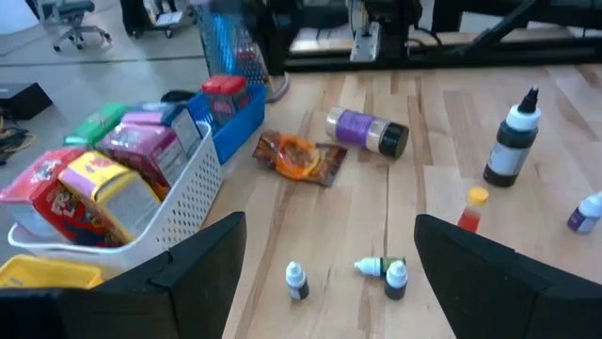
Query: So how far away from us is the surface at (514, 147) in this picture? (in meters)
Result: It's roughly 0.315 m from the lens.
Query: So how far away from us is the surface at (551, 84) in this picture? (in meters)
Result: It's roughly 0.493 m from the lens.
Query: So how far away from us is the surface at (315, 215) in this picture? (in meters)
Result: It's roughly 0.366 m from the lens.
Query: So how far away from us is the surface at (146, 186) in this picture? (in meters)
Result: It's roughly 0.277 m from the lens.
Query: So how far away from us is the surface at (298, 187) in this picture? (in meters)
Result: It's roughly 0.402 m from the lens.
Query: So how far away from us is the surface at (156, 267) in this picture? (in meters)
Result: It's roughly 0.067 m from the lens.
